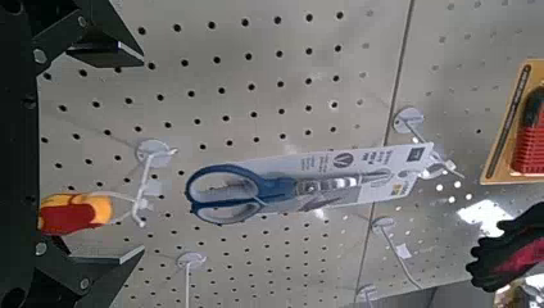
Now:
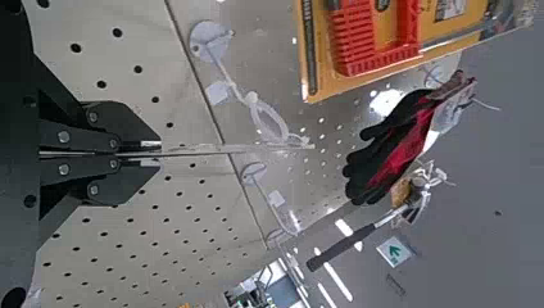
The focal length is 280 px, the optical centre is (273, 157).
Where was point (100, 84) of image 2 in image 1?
[332, 129]
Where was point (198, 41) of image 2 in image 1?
[401, 118]
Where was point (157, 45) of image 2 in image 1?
[376, 114]
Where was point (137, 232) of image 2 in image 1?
[284, 240]
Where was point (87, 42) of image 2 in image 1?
[342, 103]
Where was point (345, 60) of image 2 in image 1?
[524, 161]
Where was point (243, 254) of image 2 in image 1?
[334, 297]
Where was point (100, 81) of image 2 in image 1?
[333, 127]
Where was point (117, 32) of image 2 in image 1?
[359, 101]
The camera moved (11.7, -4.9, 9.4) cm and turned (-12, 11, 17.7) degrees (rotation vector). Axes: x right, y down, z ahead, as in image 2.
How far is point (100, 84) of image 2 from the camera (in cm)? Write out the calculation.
Match in image 1: (332, 129)
Lens distortion: small
Without the rotation = (332, 129) rotated by (12, -11, -17.7) degrees = (259, 60)
Disparity in x = 259 - 100 = 159 px
Pixels from centre = 259 - 273 = -14 px
Depth = (focal length * move right - pixels from centre * move ahead) / disparity = (280 * 11.7 - (-14) * 9.4) / 159 = (3276 - (-131.6)) / 159 = 3407.6 / 159 = 21.4 cm
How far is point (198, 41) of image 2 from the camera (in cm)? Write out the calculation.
Match in image 1: (401, 118)
Lens distortion: small
Without the rotation = (401, 118) rotated by (12, -11, -17.7) degrees = (321, 31)
Disparity in x = 321 - 198 = 123 px
Pixels from centre = 321 - 273 = 48 px
Depth = (focal length * move right - pixels from centre * move ahead) / disparity = (280 * 11.7 - 48 * 9.4) / 123 = (3276 - 451.2) / 123 = 2824.8 / 123 = 23.0 cm
